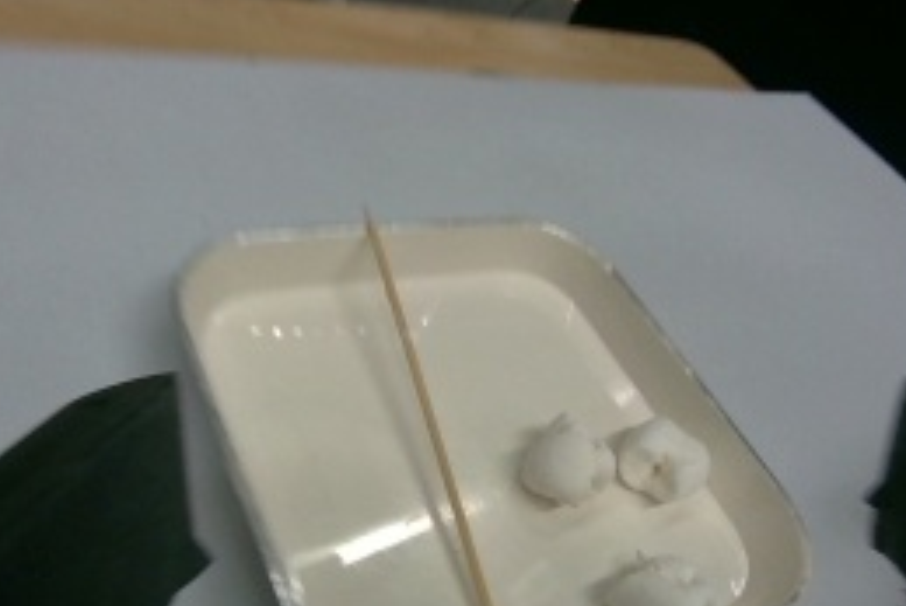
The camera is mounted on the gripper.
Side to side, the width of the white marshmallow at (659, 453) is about 2.5 cm.
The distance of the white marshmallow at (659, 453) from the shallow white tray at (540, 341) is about 5.9 cm.
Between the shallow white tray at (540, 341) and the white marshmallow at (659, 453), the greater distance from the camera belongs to the shallow white tray.
